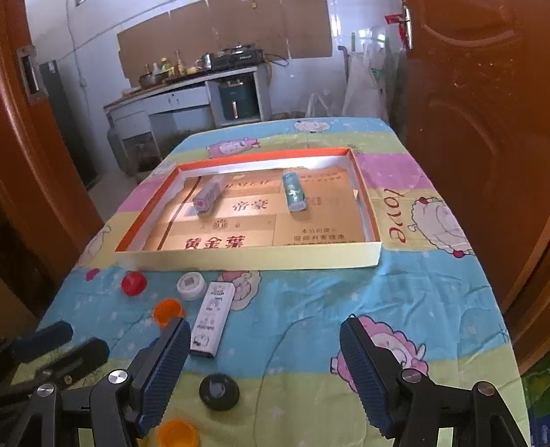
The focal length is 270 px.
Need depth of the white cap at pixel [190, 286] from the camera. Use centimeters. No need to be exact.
Approximately 26 centimeters.
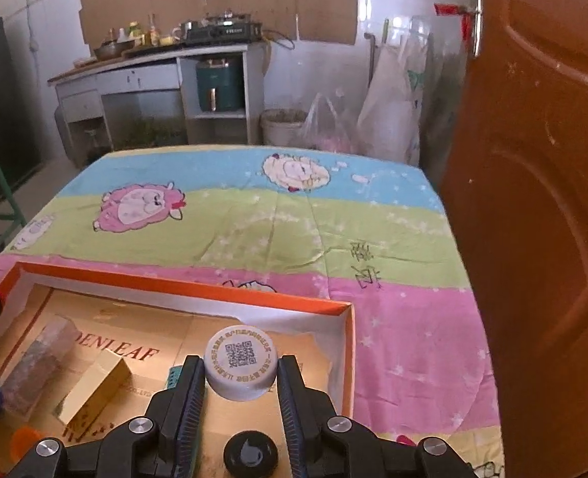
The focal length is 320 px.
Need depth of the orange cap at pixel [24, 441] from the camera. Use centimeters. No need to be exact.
Approximately 11 centimeters.
